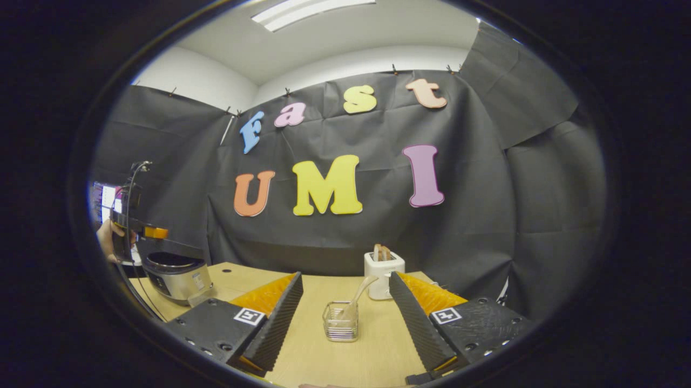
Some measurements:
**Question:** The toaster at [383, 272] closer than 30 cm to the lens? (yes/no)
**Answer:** No

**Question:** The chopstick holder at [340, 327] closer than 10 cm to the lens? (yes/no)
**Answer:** No

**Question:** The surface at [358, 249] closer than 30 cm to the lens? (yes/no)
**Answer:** No

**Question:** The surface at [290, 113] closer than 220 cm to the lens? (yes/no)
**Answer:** Yes

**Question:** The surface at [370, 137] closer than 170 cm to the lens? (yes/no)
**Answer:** Yes

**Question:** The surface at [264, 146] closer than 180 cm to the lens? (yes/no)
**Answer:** Yes

